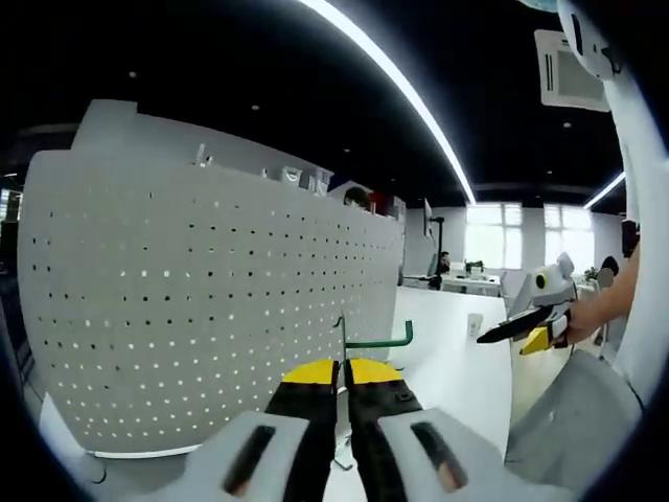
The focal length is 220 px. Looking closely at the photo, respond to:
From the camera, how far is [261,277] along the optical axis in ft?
0.87

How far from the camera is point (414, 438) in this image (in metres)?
0.04

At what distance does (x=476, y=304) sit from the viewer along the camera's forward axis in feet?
4.24

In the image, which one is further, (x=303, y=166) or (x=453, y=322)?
(x=303, y=166)

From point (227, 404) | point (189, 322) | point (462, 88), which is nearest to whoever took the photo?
point (189, 322)

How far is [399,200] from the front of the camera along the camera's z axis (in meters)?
5.37

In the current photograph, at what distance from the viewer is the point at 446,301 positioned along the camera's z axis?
1427 millimetres

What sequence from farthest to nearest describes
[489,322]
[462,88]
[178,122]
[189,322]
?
[178,122], [462,88], [489,322], [189,322]

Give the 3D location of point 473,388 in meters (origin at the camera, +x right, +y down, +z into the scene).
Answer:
(0.314, 0.308, 0.374)

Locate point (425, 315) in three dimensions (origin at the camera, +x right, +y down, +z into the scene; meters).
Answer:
(0.458, 0.308, 1.058)

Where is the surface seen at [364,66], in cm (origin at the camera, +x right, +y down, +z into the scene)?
(26.0, -187.1, 157.3)

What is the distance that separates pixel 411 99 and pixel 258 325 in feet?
7.59

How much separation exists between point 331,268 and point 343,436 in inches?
11.26

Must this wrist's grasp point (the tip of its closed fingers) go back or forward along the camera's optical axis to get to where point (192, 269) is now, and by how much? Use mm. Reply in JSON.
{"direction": "forward", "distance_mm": 74}

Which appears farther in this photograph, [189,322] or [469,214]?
[469,214]

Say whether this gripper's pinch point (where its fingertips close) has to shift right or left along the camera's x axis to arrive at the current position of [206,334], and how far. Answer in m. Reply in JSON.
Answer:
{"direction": "left", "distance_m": 0.148}

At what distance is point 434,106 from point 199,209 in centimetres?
291.7

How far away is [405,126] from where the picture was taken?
2580mm

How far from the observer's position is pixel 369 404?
62 mm

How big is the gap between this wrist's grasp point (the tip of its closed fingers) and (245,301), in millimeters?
167

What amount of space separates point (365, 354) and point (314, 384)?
0.43m

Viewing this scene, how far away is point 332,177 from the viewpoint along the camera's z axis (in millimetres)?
4048

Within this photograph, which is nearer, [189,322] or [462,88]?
[189,322]

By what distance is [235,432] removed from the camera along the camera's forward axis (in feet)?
0.15

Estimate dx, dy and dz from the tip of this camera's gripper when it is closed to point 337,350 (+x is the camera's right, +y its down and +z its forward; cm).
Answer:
(0.1, 12.6, 26.2)

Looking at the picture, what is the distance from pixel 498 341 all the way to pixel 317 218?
0.35m

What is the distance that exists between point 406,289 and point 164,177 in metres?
2.01
